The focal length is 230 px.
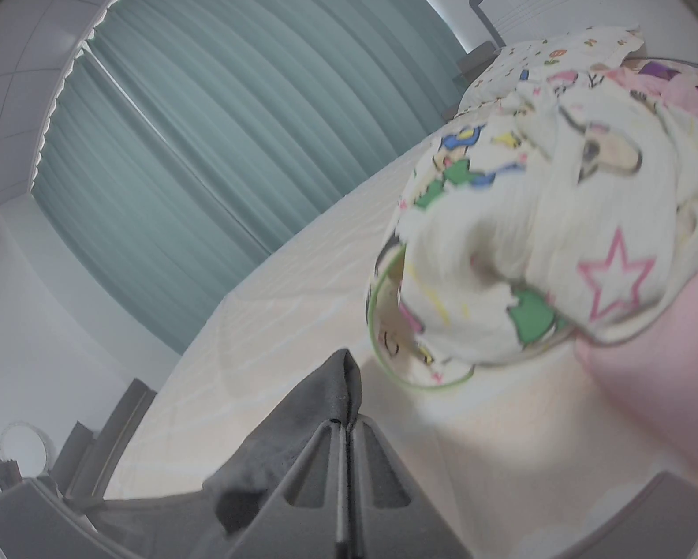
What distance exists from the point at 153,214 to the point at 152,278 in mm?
578

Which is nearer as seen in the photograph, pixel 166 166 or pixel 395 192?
pixel 395 192

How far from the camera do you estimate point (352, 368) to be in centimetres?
12.5

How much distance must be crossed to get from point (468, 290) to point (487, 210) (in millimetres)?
28

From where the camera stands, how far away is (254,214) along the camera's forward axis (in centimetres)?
137.4

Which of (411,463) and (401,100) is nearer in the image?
(411,463)

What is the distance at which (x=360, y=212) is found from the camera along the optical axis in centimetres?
57.3

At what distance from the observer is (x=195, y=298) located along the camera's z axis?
5.505 feet

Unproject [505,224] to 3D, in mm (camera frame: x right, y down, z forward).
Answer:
(51, -19, 66)

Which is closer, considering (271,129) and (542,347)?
(542,347)

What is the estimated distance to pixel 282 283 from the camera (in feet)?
1.79

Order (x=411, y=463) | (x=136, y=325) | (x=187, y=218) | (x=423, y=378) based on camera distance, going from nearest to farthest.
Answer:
1. (x=411, y=463)
2. (x=423, y=378)
3. (x=187, y=218)
4. (x=136, y=325)

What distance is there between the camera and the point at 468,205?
0.238ft

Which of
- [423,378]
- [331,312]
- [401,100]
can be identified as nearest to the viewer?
[423,378]

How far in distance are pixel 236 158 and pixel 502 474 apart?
62.38 inches

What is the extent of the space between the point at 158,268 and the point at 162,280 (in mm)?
113

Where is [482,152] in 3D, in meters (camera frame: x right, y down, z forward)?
(0.076, -0.074, 0.112)

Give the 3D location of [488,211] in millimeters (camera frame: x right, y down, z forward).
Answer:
(46, -23, 68)

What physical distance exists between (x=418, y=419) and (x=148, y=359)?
2.64 m

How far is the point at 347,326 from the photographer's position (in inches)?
8.50

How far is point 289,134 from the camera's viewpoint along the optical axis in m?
1.17

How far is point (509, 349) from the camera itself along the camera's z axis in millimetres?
75

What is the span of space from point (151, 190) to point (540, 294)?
1944mm
